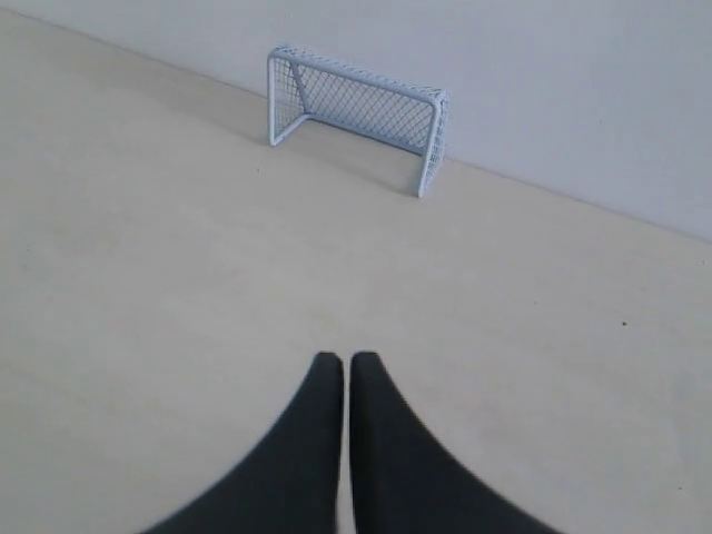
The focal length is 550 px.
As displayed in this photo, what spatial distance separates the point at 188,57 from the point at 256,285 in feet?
1.363

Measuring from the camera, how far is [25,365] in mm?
429

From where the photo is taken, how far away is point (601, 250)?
1.909 ft

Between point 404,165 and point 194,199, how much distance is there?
0.819ft

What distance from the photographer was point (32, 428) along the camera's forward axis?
394mm

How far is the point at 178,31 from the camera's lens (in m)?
0.742

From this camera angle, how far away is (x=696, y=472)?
41.0 centimetres

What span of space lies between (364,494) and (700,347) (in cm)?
52.3

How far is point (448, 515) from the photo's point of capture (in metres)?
0.062

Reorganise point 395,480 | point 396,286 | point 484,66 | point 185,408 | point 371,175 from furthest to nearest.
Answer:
point 371,175
point 484,66
point 396,286
point 185,408
point 395,480

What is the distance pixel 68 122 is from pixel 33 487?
45.0cm

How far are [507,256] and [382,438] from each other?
1.659 feet

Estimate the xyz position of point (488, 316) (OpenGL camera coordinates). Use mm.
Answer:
(123, -67, -504)

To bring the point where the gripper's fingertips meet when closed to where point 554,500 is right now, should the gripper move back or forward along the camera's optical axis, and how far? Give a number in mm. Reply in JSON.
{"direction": "forward", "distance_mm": 267}

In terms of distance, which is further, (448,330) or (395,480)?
(448,330)

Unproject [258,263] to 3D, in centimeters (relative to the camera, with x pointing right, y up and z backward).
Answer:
(-9.2, -1.9, -52.8)

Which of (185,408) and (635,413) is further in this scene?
(635,413)

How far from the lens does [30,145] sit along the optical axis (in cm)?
62.9

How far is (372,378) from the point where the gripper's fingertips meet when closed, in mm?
20

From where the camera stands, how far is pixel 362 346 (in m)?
0.468

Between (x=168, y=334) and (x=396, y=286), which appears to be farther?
(x=396, y=286)

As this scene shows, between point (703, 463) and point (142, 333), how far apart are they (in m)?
0.451

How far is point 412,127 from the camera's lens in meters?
0.660

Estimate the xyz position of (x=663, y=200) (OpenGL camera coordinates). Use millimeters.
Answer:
(335, 46, -599)

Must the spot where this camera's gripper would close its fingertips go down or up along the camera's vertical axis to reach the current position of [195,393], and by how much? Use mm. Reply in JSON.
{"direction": "down", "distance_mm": 83}

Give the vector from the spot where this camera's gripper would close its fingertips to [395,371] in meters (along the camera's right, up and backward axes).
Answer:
(0.034, -0.073, -0.332)

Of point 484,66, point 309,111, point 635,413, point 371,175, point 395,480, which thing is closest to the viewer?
point 395,480
